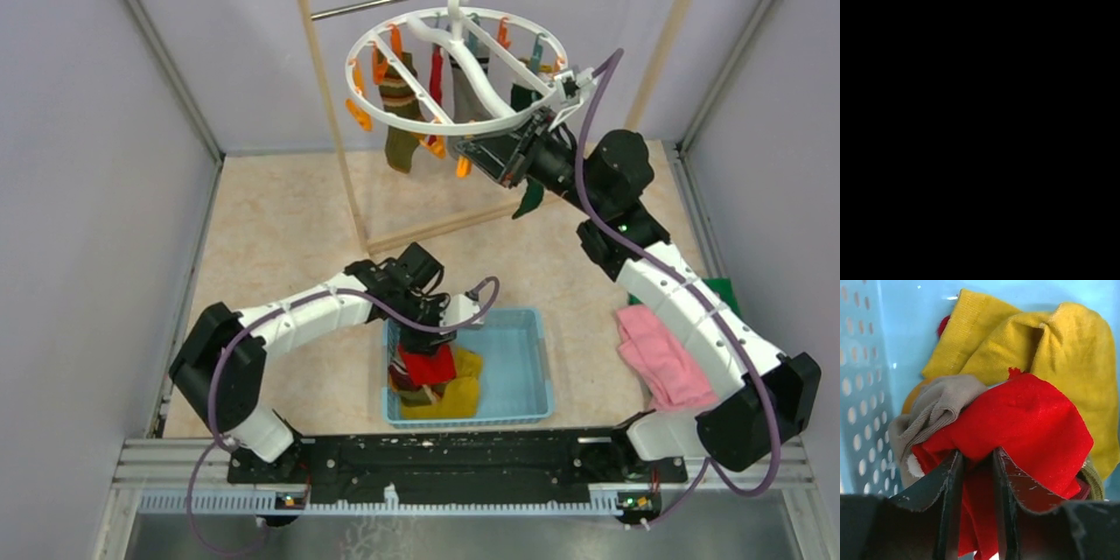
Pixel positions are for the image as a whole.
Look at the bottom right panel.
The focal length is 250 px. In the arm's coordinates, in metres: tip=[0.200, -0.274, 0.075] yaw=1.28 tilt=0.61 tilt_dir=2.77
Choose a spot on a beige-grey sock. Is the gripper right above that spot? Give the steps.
Beige-grey sock: pixel (937, 405)
Where the gripper would land: (978, 452)
Offset right in the picture ≈ -0.023 m
Offset up in the picture ≈ 0.029 m
Picture right, in the arm's axes = (cos(yaw), sin(yaw)) = (cos(1.28), sin(1.28)) = (0.287, 0.958)
Picture up, in the arm's axes = (-sin(yaw), cos(yaw)) = (-0.958, 0.287)
Move = offset right * picture right + offset up * picture up = -0.023 * (0.287, 0.958) + 0.029 * (-0.958, 0.287) = (-0.034, -0.014) m
New position = tip + move = (0.200, -0.274) + (-0.034, -0.014) = (0.166, -0.288) m
Distance to move = sqrt((-0.034)^2 + (-0.014)^2) = 0.037 m
Lined up (within 0.02 m)? 0.037 >= 0.02, so no
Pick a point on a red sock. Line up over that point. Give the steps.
Red sock: pixel (1030, 426)
Where the gripper would land: (978, 452)
Offset right in the picture ≈ 0.031 m
Offset up in the picture ≈ 0.016 m
Picture right, in the arm's axes = (cos(yaw), sin(yaw)) = (cos(1.28), sin(1.28)) = (0.287, 0.958)
Picture up, in the arm's axes = (-sin(yaw), cos(yaw)) = (-0.958, 0.287)
Move = offset right * picture right + offset up * picture up = 0.031 * (0.287, 0.958) + 0.016 * (-0.958, 0.287) = (-0.006, 0.034) m
New position = tip + move = (0.200, -0.274) + (-0.006, 0.034) = (0.194, -0.240) m
Distance to move = sqrt((-0.006)^2 + 0.034^2) = 0.035 m
Already lined up (within 0.02 m)? 0.035 >= 0.02, so no
